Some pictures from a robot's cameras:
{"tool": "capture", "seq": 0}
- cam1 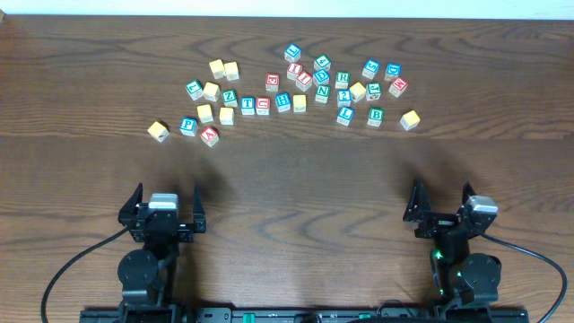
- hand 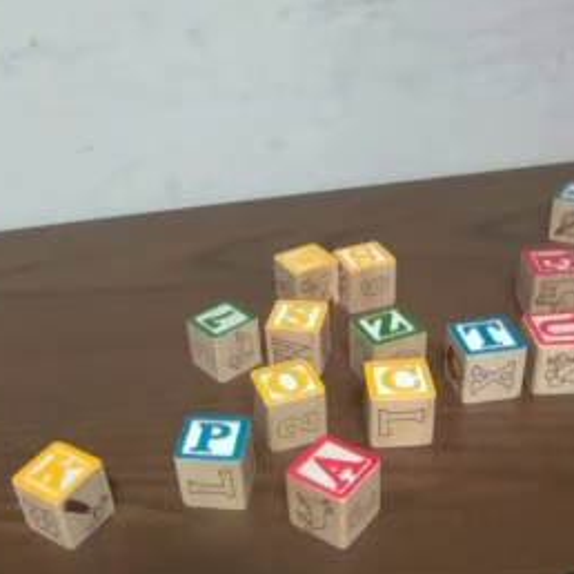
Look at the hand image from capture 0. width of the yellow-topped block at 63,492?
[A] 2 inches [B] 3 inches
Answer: A
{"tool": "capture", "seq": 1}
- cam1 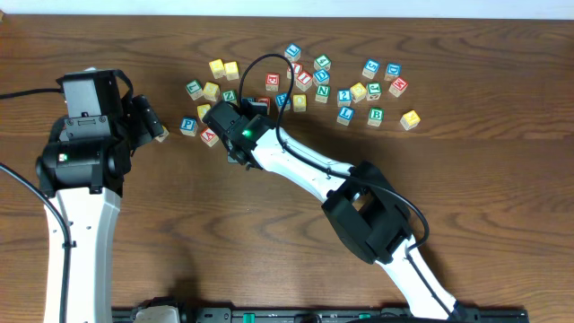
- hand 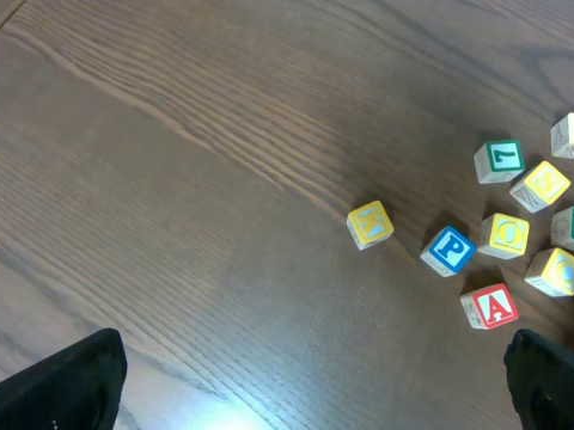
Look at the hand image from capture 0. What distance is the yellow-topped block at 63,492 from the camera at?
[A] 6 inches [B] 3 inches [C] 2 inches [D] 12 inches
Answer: D
